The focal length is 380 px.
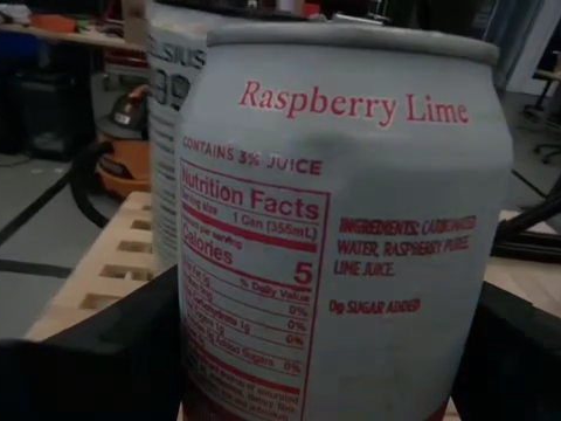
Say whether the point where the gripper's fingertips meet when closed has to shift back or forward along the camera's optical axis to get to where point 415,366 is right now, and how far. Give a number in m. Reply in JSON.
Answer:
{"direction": "back", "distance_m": 0.043}

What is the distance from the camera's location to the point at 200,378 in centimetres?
7.4

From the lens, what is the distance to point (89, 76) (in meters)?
2.57

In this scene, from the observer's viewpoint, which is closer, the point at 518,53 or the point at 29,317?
the point at 29,317

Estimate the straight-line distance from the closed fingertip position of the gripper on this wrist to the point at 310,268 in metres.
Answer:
0.05

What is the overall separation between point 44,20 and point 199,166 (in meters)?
2.84

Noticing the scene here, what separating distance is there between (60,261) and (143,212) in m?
1.62

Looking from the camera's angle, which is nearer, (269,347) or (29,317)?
(269,347)

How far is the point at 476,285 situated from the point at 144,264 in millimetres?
214

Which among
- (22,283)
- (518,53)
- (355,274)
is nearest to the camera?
(355,274)

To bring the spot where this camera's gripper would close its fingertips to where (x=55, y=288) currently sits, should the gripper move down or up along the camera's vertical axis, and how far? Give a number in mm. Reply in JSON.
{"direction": "down", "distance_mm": 294}

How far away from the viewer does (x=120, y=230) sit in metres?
0.27

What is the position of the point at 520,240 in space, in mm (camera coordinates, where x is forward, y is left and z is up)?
(686, -443, -55)

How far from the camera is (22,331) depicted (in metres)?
1.32

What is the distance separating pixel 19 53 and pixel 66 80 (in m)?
0.44

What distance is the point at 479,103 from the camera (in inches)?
2.35

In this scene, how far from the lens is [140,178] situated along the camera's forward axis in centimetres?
203.6

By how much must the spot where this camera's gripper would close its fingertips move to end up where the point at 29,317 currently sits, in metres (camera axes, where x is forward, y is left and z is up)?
(1.270, 0.929, -0.372)

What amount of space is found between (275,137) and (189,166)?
0.059 feet

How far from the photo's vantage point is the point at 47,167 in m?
2.37

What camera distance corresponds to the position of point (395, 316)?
6.1 centimetres

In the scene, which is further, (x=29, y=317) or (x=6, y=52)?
(x=6, y=52)

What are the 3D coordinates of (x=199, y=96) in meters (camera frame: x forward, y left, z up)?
(0.064, 0.014, 0.019)

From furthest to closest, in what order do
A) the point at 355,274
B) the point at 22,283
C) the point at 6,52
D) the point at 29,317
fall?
the point at 6,52, the point at 22,283, the point at 29,317, the point at 355,274

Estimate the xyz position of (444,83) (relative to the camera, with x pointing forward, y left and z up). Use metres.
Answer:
(0.056, -0.025, 0.019)

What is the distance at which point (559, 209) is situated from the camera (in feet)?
1.98

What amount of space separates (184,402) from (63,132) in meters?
2.71
